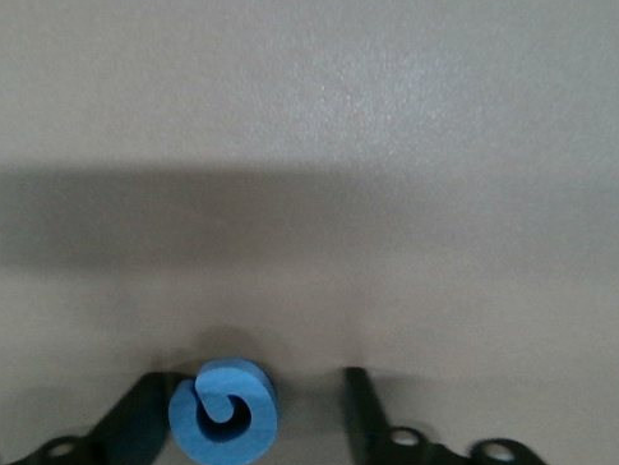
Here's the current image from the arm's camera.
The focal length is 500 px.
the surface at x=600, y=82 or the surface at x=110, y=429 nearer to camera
The surface at x=110, y=429
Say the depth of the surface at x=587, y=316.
153mm
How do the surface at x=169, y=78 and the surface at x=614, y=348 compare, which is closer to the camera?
The surface at x=169, y=78
